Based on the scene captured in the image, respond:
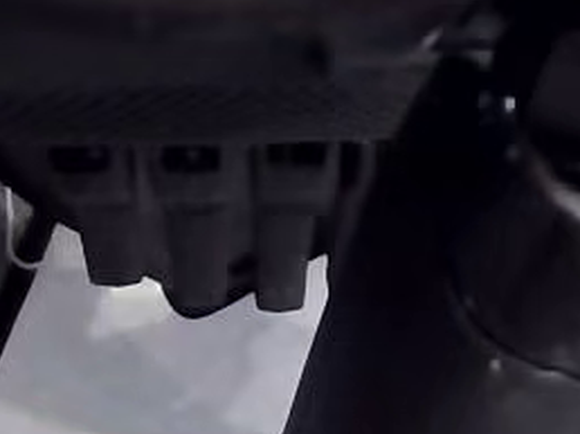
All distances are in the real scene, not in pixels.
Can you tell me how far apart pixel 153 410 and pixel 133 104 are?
891 mm

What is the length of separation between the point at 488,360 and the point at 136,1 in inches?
1.49

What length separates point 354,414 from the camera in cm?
6.5

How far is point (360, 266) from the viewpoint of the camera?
6.5 cm

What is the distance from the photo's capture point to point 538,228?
5.2cm

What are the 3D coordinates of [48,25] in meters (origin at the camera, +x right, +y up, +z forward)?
(-0.018, 0.013, 0.053)

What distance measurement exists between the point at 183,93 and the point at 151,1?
0.63 inches

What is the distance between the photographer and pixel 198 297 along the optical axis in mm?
119

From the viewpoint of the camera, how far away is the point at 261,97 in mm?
65

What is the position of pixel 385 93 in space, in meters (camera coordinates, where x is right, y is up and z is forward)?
(0.008, 0.011, 0.064)

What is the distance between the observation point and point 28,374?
1.026 metres

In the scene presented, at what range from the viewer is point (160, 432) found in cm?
87.3

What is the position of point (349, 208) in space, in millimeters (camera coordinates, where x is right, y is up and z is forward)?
(8, 1, 92)

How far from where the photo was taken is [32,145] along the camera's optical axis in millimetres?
77

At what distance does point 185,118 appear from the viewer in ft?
0.233
